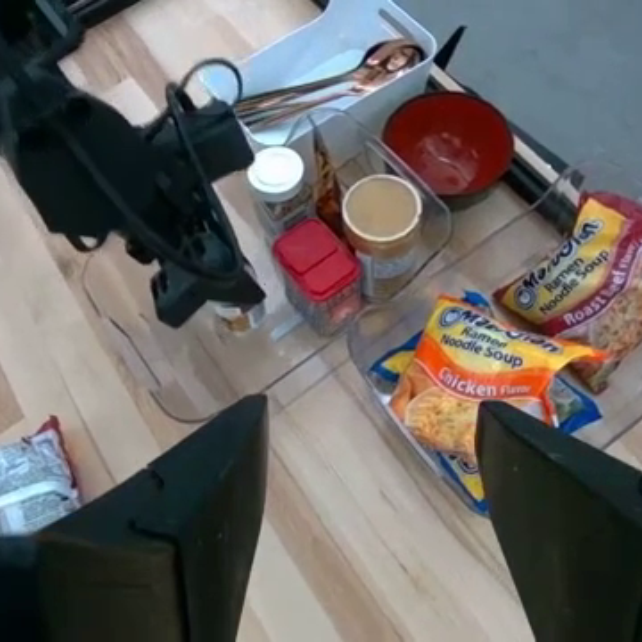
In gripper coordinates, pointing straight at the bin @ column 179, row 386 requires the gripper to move down.
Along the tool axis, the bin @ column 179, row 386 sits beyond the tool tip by 36.4 cm.
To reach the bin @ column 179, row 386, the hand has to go left.
